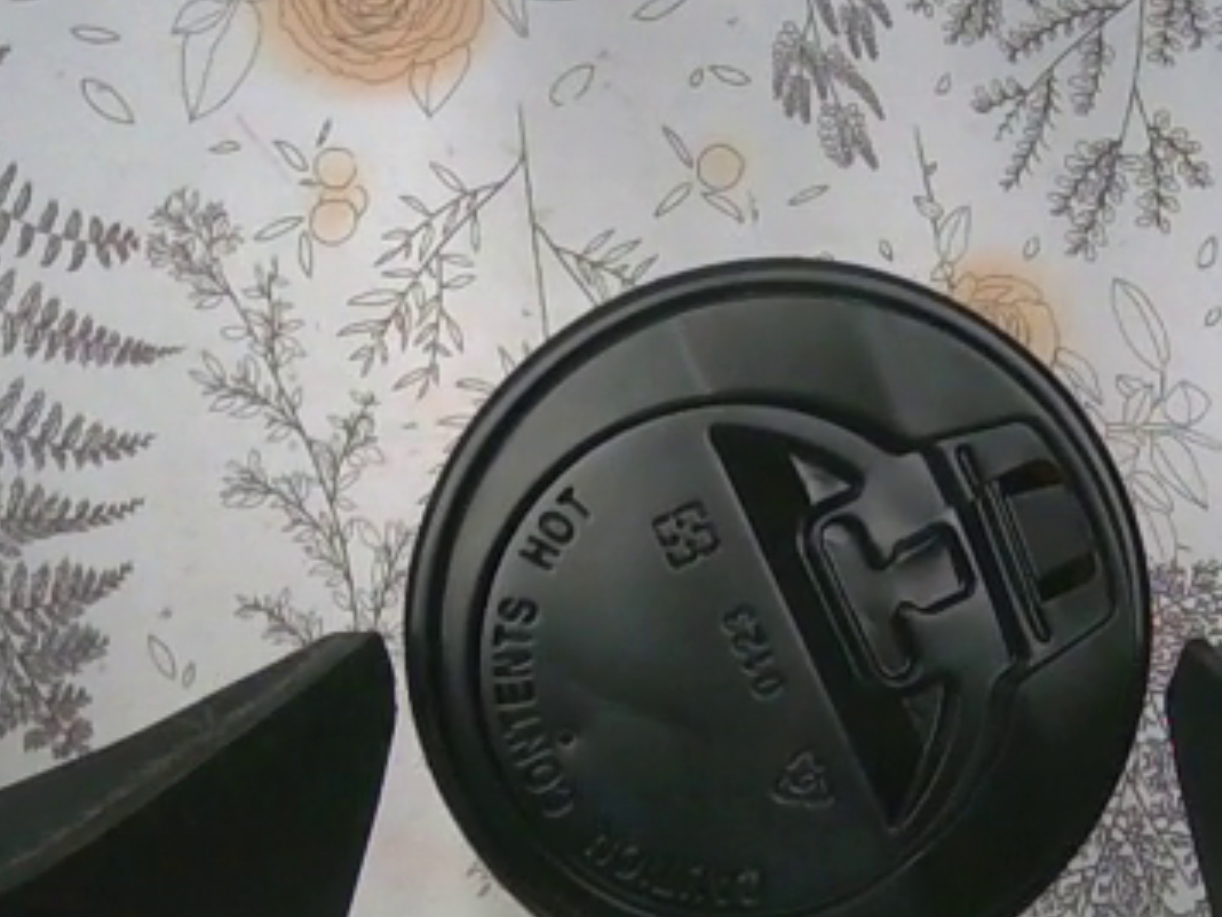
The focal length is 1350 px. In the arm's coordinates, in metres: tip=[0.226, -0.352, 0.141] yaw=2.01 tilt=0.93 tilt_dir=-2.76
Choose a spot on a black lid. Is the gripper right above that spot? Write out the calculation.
Black lid: at (777, 599)
Where the gripper would land: (780, 671)
Gap right in the image ≈ -0.001 m
Gap up in the image ≈ 0.008 m
Image right, in the arm's axes = (cos(yaw), sin(yaw)) = (cos(2.01), sin(2.01)) = (-0.425, 0.905)
Image up, in the arm's axes = (-sin(yaw), cos(yaw)) = (-0.905, -0.425)
Move = gap right × image right + gap up × image up = -0.001 × (-0.425, 0.905) + 0.008 × (-0.905, -0.425) = (-0.007, -0.004) m
Target = tip + move = (0.226, -0.352) + (-0.007, -0.004) = (0.219, -0.356) m
Distance to move = √((-0.007)² + (-0.004)²) = 0.008 m
Lined up (within 0.02 m)? 0.008 < 0.02, so yes
